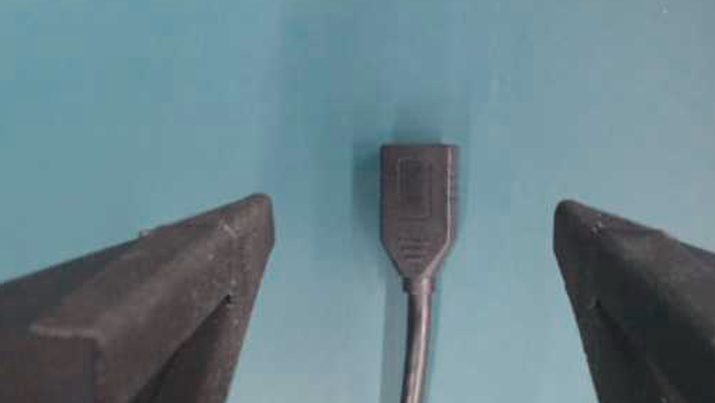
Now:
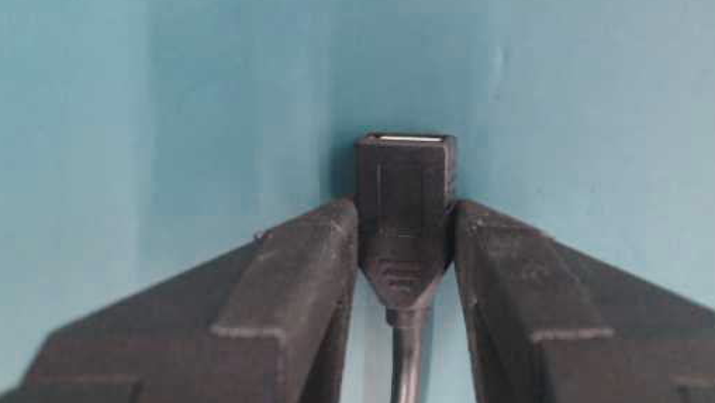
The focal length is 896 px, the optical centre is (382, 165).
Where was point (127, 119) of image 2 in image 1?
[192, 97]
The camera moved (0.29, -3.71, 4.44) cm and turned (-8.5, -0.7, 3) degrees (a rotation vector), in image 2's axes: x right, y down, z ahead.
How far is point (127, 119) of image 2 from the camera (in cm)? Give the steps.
In image 1: (192, 97)
Lens distortion: small
Without the rotation = (192, 97) rotated by (8.5, 0.7, -3) degrees = (193, -29)
Disparity in y = -29 - 119 = -148 px
Pixels from centre = -29 - 165 = -194 px
Depth = (focal length × move down - pixels from centre × move ahead) / disparity = (896 × (-3.71) - (-194) × 4.44) / (-148) = (-3324.16 - (-861.36)) / (-148) = -2462.8 / (-148) = 16.6 cm
